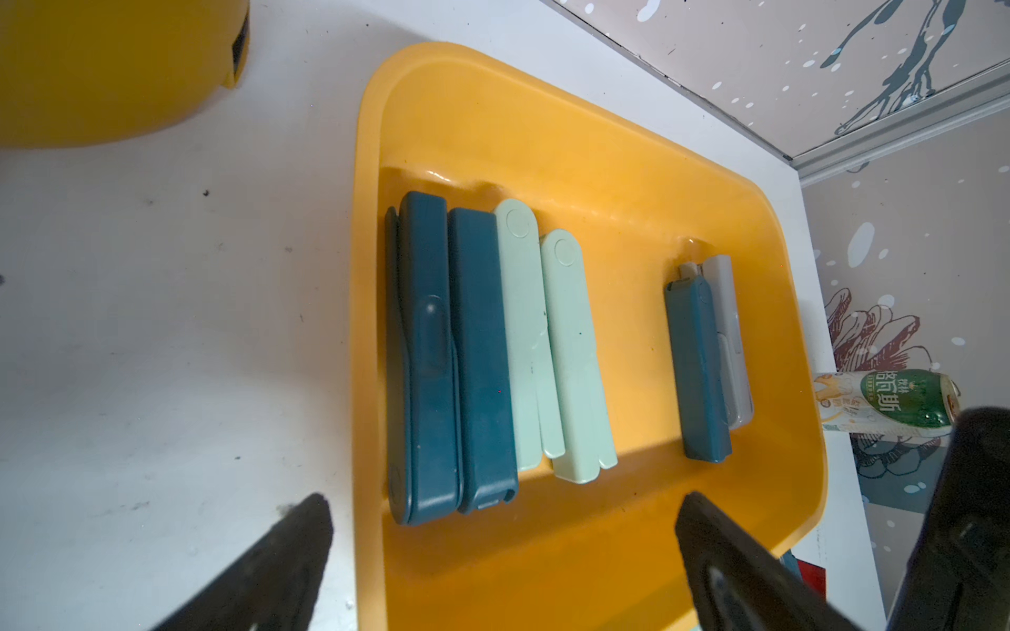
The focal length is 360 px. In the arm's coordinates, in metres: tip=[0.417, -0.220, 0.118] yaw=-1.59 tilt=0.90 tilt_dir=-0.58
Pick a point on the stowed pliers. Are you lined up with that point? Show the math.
Stowed pliers: pixel (574, 354)
Spot straight below the gripper: (416, 472)
Error right in the image ≈ 0.094 m
Error up in the image ≈ 0.053 m
Image right, in the arm's axes = (cos(yaw), sin(yaw)) = (cos(-1.59), sin(-1.59)) = (-0.019, -1.000)
Image up, in the arm's axes = (-sin(yaw), cos(yaw)) = (1.000, -0.019)
Move = error right × image right + error up × image up = 0.094 × (-0.019, -1.000) + 0.053 × (1.000, -0.019) = (0.051, -0.095) m
Goal = tip + move = (0.417, -0.220) + (0.051, -0.095) = (0.468, -0.315) m
Length of the move = √(0.051² + (-0.095)²) = 0.108 m
Lined up (within 0.02 m)? 0.108 ≥ 0.02, so no
